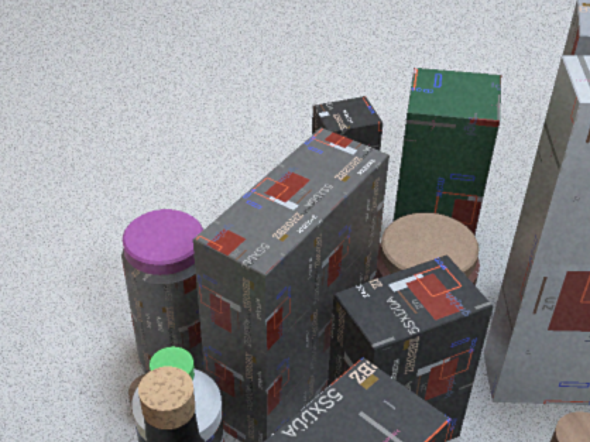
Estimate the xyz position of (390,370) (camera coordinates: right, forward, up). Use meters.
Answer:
(0.066, 0.608, -0.104)

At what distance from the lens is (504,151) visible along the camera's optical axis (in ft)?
3.304

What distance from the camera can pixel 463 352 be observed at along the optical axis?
636 millimetres

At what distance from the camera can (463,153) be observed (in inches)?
30.09

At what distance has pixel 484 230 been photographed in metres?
0.908

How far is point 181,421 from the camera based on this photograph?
1.516 ft

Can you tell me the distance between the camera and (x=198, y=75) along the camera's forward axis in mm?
1124

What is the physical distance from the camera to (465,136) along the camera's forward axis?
0.753m

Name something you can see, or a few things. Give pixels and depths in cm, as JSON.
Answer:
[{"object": "box", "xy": [285, 278], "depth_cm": 58.7}]

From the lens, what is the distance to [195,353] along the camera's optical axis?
727 millimetres
